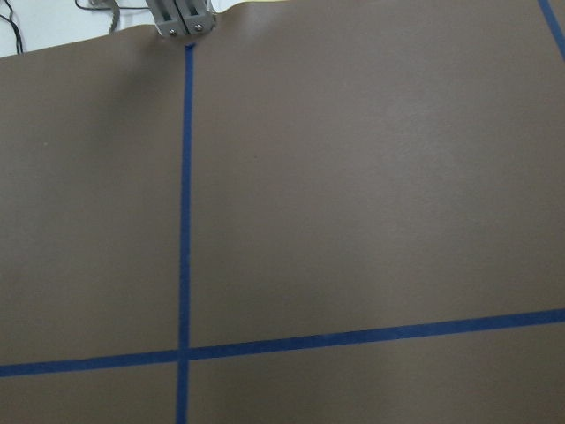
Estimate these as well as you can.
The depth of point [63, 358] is 36.9 cm.
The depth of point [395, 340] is 33.9 cm.
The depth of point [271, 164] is 40.6 cm.
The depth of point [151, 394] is 34.9 cm.
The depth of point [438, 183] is 37.8 cm.
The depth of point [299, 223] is 38.2 cm.
